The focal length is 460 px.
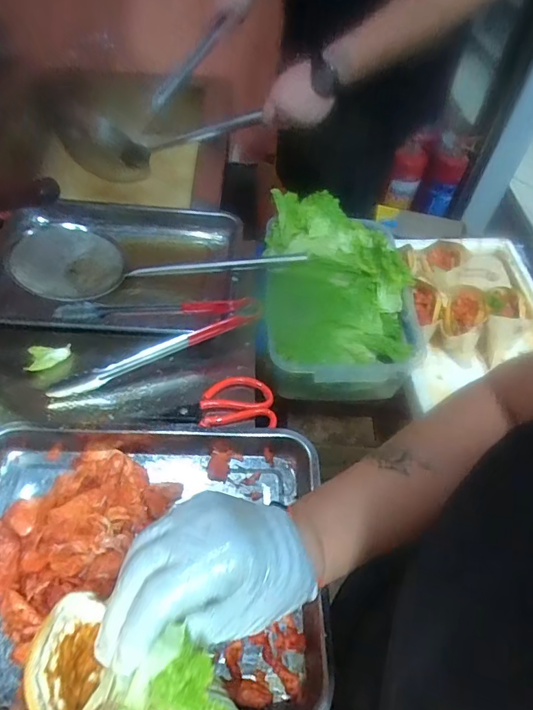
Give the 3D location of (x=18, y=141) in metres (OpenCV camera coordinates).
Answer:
(-0.645, -0.554, 1.202)

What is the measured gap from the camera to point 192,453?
1.896 feet

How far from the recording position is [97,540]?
0.469m

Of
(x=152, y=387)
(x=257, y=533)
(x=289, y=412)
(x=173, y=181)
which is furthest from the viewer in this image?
(x=173, y=181)

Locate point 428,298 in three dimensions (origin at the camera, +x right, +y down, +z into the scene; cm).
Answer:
(28.7, -10.1, 82.1)

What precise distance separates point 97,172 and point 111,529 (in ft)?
2.596

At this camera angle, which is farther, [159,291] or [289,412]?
[289,412]

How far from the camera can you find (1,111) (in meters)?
1.156

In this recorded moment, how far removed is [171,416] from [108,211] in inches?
16.68

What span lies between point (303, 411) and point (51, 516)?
0.572m

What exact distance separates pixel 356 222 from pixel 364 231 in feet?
0.083

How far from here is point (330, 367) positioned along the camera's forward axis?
720 mm

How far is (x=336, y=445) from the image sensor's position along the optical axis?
93.3cm

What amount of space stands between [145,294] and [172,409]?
0.243 m

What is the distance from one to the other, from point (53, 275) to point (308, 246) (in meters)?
0.431

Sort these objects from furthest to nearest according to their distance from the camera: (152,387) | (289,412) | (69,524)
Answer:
1. (289,412)
2. (152,387)
3. (69,524)

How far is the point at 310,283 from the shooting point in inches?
31.36

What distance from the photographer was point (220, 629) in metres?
0.271

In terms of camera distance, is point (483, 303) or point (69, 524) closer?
point (69, 524)

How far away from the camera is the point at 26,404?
0.639 meters

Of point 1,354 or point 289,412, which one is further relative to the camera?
point 289,412

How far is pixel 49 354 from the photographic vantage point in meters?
0.646

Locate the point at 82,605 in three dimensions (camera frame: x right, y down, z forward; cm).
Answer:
(-12.3, 16.8, 31.0)
